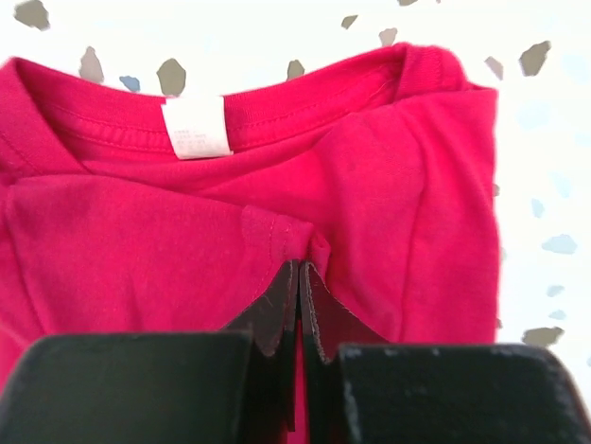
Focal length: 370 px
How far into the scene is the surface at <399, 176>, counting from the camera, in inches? 6.0
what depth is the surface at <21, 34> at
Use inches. 7.4
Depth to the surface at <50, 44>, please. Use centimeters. 18.6
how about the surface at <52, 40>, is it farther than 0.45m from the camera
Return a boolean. False
